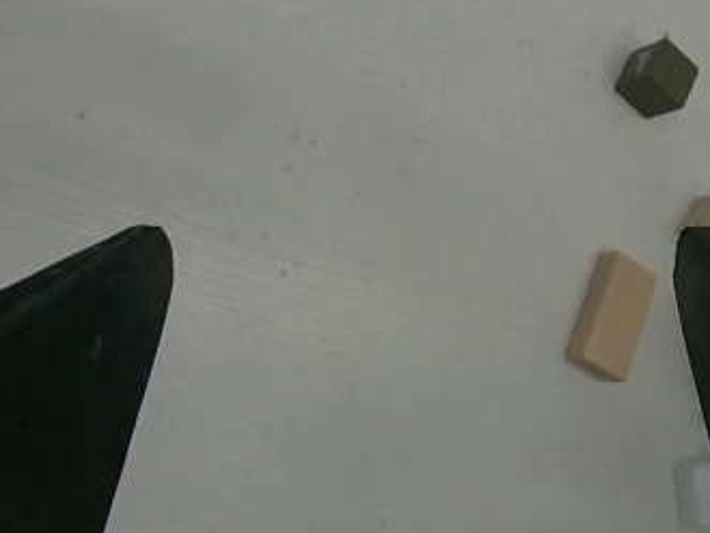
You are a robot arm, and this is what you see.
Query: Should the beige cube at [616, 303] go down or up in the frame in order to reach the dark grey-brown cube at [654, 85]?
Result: up
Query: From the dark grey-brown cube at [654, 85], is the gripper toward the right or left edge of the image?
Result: left
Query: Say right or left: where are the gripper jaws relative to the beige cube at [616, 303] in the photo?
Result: left
